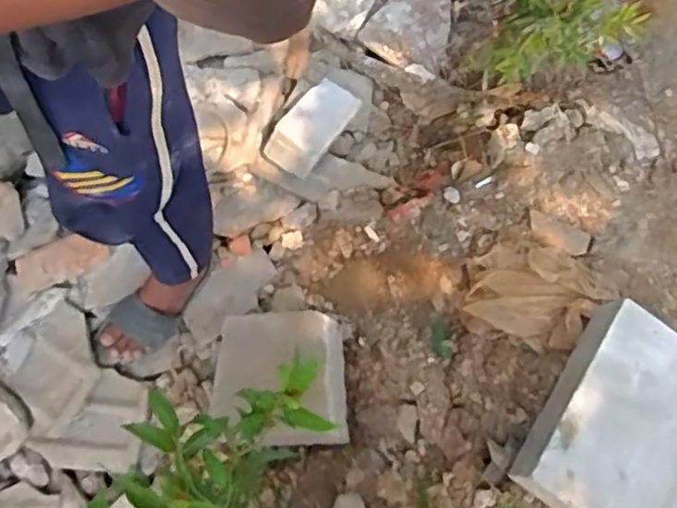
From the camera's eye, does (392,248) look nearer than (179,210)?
No

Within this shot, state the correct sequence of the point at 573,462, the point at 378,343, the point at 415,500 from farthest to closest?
the point at 378,343
the point at 415,500
the point at 573,462

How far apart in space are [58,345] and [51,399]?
95mm

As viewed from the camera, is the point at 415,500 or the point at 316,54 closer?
the point at 415,500

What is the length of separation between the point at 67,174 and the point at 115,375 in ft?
2.082

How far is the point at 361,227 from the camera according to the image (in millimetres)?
1328

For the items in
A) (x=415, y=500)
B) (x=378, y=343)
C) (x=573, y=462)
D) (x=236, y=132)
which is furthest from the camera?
(x=236, y=132)

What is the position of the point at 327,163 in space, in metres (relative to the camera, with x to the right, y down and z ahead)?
(-0.022, -0.189, 1.401)

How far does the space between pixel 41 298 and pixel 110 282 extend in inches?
4.85

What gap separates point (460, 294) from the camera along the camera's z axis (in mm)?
1213

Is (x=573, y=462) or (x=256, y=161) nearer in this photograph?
(x=573, y=462)

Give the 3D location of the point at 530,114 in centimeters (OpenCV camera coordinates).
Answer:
(38.0, -27.7, 131.6)

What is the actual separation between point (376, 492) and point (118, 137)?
684 mm

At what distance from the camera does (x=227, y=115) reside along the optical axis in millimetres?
1405

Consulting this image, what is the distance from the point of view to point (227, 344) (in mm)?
1180

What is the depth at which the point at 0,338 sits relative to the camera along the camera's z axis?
1.296 meters

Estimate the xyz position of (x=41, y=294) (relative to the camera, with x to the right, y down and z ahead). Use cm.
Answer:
(-54.9, 7.1, 130.9)

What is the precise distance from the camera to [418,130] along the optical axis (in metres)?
1.472

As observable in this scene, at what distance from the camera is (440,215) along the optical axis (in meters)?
1.284

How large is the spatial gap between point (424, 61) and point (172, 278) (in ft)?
2.490

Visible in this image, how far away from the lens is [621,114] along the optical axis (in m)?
1.345

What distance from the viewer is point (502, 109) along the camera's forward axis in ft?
4.497

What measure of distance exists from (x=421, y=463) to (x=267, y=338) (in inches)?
12.54
